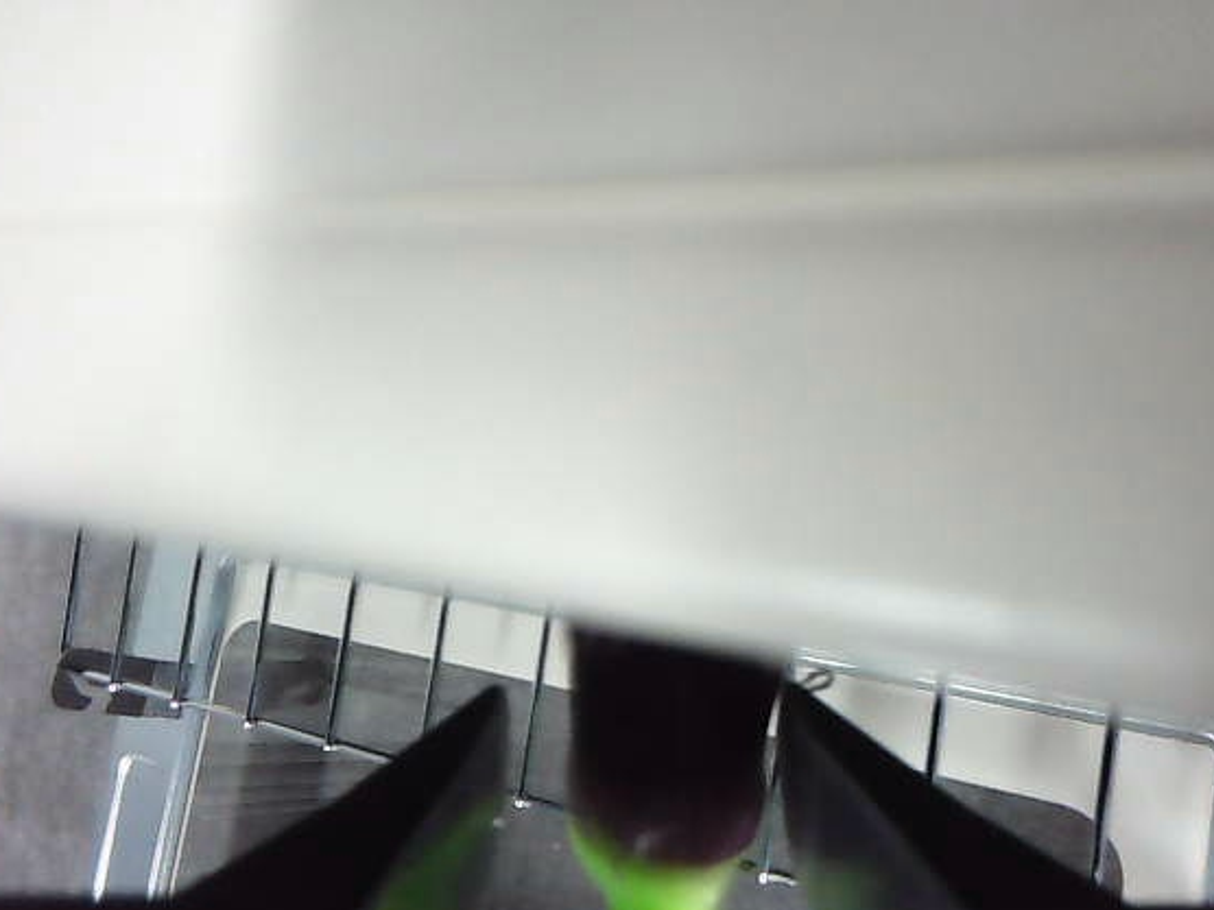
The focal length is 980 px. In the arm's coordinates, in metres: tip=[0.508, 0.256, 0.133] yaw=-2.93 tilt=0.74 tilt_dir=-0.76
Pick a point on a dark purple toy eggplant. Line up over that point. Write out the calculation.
Dark purple toy eggplant: at (667, 753)
Spot straight below the gripper: (675, 712)
Offset right in the image ≈ -0.001 m
Offset up in the image ≈ -0.006 m
Image right, in the arm's axes = (cos(yaw), sin(yaw)) = (cos(-2.93), sin(-2.93)) = (-0.978, -0.210)
Image up, in the arm's axes = (-sin(yaw), cos(yaw)) = (0.210, -0.978)
Move = offset right × image right + offset up × image up = -0.001 × (-0.978, -0.210) + (-0.006) × (0.210, -0.978) = (0.000, 0.006) m
Goal = tip + move = (0.508, 0.256) + (0.000, 0.006) = (0.508, 0.262) m
Length of the move = √(0.000² + 0.006²) = 0.006 m
Lined up to begin with (within 0.02 m)? 0.006 < 0.02, so yes
